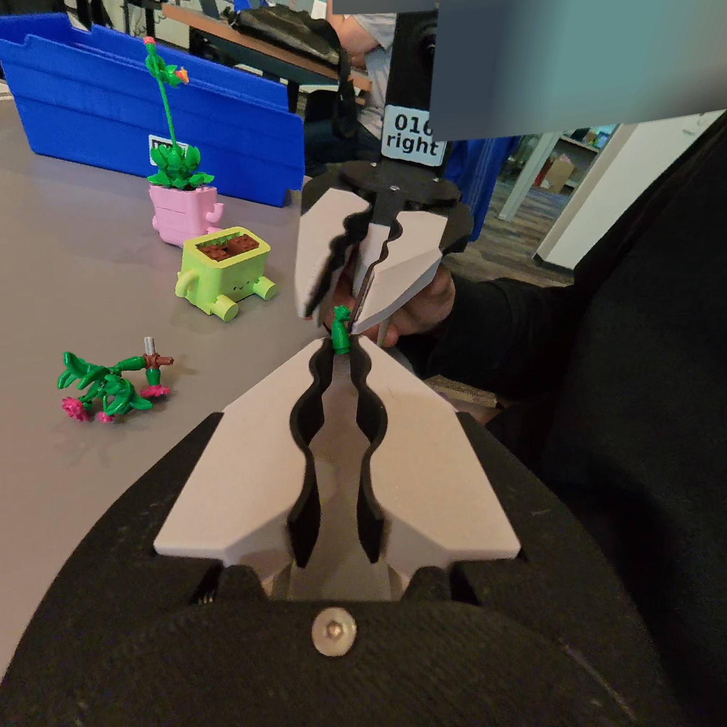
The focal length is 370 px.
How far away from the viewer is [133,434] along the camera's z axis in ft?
0.600

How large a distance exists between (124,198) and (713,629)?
0.514 meters

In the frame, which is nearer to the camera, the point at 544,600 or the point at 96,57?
the point at 544,600

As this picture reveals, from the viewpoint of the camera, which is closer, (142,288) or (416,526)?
(416,526)

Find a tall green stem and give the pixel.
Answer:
(168,111)

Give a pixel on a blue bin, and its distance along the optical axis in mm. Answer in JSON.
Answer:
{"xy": [137, 112], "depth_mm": 373}

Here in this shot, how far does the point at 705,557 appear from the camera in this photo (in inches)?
6.32

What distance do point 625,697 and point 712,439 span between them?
17.8 centimetres

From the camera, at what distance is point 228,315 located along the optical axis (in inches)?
10.61

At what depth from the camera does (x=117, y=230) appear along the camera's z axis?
0.320 meters

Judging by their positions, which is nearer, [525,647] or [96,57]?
[525,647]

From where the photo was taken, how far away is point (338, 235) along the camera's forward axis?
16.6 centimetres

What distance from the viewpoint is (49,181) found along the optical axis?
0.346m

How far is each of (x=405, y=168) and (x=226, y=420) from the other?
0.213 meters

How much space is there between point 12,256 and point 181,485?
297mm

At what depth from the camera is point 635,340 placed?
21.9 centimetres

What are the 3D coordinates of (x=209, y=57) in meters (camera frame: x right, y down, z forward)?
(-0.630, -1.222, 1.507)

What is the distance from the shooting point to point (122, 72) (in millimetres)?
348

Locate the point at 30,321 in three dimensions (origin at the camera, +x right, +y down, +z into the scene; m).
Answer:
(-0.204, -0.025, 0.214)
